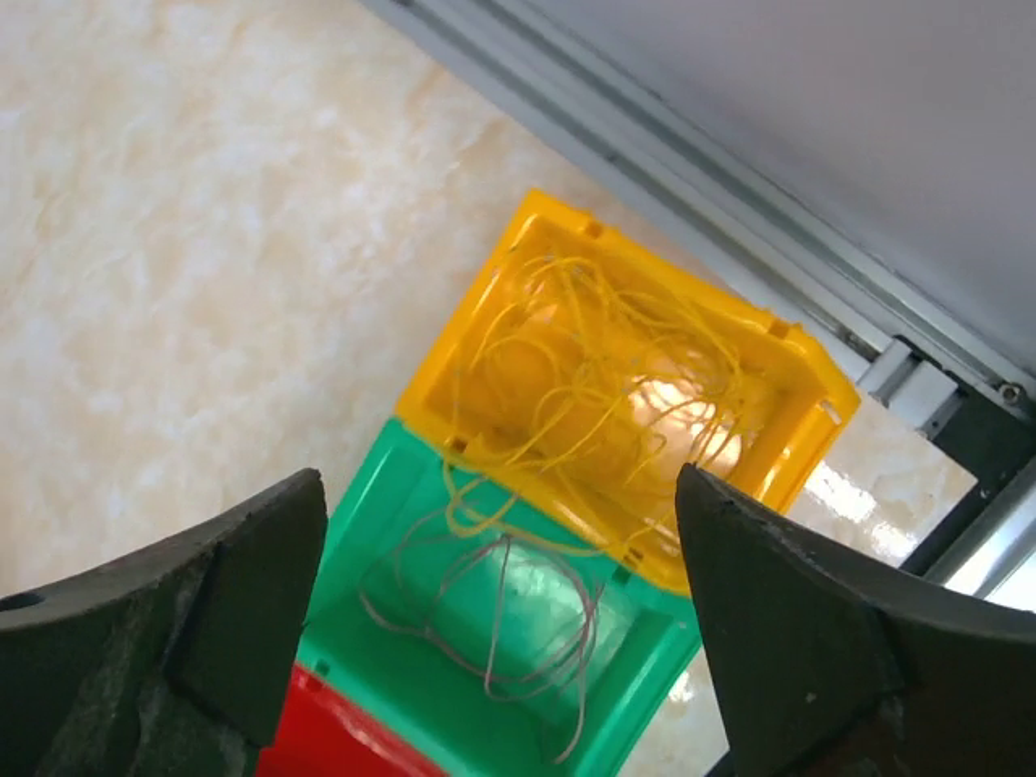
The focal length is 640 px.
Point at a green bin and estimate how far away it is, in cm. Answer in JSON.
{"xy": [365, 518], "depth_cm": 30.7}
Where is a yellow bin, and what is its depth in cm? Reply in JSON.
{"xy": [445, 348], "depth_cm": 28.3}
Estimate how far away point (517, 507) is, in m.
0.279
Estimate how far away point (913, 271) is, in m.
0.356
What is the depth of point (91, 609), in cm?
6.9
